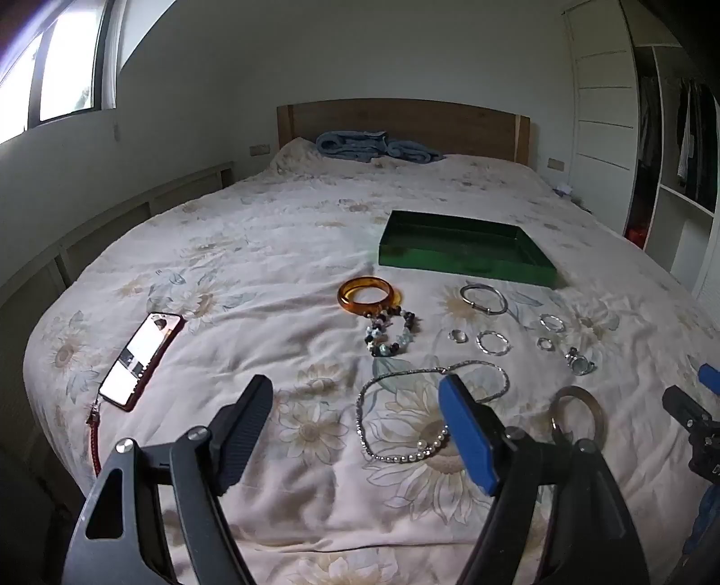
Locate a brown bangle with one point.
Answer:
(578, 412)

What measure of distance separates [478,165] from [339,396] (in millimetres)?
1605

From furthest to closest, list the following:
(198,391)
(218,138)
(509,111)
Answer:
(218,138)
(509,111)
(198,391)

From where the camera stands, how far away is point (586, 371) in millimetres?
231

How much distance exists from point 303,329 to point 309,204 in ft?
1.836

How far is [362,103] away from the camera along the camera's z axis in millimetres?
1564

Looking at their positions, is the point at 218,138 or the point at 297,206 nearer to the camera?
the point at 297,206

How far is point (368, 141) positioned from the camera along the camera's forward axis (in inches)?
56.68

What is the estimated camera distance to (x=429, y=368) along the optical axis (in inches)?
10.22

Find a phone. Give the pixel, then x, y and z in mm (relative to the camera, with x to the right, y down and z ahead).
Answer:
(142, 360), at (-274, 74, 270)

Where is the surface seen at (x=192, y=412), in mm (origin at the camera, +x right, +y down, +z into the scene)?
(-157, 106, 217)

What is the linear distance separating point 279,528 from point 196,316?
292 mm

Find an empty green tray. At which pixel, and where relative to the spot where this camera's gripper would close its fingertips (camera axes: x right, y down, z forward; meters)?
(468,266), offset (0.171, -0.090, 0.266)

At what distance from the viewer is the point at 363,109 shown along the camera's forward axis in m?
1.586

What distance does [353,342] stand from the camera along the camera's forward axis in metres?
0.295

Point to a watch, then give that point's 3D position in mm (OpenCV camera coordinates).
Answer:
(581, 361), at (267, 70, 243)

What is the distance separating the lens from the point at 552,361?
25.0 cm

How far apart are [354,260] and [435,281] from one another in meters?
0.135

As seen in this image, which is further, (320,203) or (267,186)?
(267,186)

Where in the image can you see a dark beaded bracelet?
[390, 334]

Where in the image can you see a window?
[54,68]

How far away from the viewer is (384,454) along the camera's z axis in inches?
7.51

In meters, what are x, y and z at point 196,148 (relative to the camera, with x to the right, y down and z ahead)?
(-1.091, -1.050, 1.445)
